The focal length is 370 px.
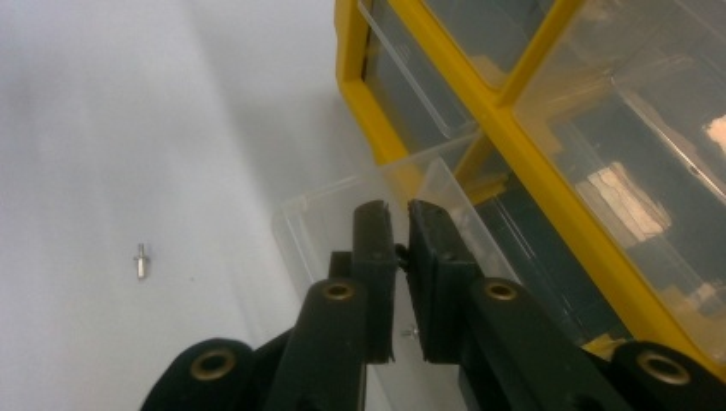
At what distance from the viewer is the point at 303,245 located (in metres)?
0.139

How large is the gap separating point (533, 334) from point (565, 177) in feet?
0.347

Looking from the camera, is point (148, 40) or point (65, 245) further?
point (148, 40)

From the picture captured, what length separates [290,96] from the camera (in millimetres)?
303

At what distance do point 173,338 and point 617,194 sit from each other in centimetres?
22.9

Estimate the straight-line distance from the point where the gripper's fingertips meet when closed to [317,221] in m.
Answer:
0.050

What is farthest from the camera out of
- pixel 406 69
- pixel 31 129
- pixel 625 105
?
pixel 31 129

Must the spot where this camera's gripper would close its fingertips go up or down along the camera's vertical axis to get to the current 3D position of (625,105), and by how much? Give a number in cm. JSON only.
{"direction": "up", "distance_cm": 3.9}

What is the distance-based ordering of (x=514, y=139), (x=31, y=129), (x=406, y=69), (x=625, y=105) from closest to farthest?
(x=625, y=105)
(x=514, y=139)
(x=406, y=69)
(x=31, y=129)

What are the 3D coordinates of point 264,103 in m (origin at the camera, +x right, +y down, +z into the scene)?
(-0.078, -0.081, 0.297)

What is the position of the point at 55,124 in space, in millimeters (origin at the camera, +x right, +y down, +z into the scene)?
(-221, -58, 266)

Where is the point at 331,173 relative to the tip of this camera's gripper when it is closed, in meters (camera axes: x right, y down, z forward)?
(-0.032, -0.030, 0.163)

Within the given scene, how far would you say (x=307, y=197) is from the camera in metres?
0.148

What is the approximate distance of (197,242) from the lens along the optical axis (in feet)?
0.787

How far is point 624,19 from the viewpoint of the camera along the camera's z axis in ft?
0.363

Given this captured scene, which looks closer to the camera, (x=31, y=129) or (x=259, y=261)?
(x=259, y=261)

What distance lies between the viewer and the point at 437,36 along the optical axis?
0.586 feet

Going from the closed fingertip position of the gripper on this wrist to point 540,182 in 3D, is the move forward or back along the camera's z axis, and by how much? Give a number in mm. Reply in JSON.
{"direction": "forward", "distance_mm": 36}

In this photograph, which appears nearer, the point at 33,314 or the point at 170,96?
the point at 33,314

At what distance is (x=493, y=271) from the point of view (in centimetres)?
15.6

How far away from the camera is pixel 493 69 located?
158mm

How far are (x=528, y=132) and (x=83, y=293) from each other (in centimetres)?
25.5

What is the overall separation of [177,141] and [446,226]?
245 millimetres

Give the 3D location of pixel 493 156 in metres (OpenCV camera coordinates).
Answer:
(0.069, -0.025, 0.195)

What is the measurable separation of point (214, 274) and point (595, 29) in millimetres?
225

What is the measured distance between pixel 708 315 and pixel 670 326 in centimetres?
1.1

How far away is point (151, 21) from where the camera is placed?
0.322m
